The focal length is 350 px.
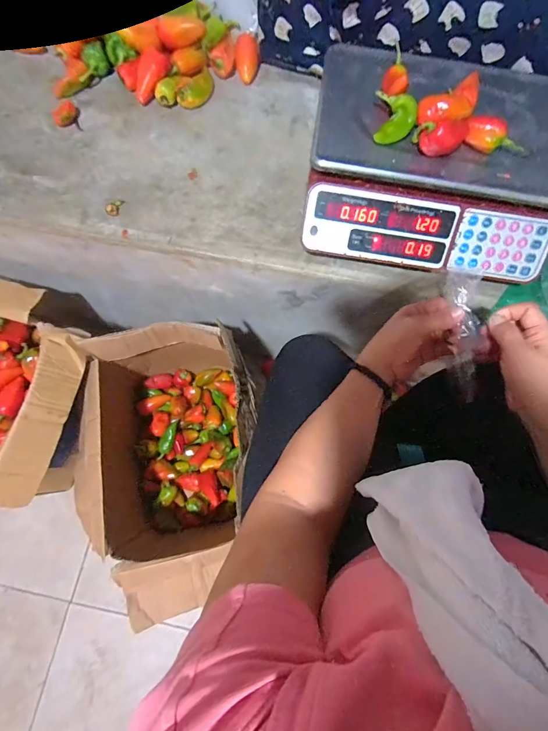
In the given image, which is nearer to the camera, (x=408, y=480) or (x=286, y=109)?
(x=408, y=480)

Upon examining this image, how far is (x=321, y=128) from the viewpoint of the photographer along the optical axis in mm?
474

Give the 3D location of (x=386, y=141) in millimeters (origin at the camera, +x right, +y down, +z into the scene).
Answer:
(149, -295, 456)

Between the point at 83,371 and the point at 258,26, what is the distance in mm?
684

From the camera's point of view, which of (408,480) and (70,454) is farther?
(70,454)

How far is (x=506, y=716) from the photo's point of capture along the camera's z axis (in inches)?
4.75

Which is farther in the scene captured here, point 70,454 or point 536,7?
point 70,454

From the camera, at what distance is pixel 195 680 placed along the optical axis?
157 mm

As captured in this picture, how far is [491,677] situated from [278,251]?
50.9 centimetres

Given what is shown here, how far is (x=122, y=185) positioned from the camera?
1.813 ft

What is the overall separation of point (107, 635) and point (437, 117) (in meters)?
1.21

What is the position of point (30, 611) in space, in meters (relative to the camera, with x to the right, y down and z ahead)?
(-0.569, 0.575, 0.807)

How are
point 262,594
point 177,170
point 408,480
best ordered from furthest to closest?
point 177,170 → point 408,480 → point 262,594

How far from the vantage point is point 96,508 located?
23.52 inches

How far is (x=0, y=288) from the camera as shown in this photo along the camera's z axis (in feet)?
2.05

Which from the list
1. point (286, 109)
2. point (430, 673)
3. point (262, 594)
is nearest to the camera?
point (430, 673)

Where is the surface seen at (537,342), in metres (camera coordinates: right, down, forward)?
(0.261, -0.023, 0.342)

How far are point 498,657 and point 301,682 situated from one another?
7.9 centimetres

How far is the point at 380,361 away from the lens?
39.8 cm

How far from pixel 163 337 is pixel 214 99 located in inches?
16.86

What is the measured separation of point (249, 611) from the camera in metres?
0.19

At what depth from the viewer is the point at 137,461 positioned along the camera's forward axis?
31.84 inches

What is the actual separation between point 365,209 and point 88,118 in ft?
1.61
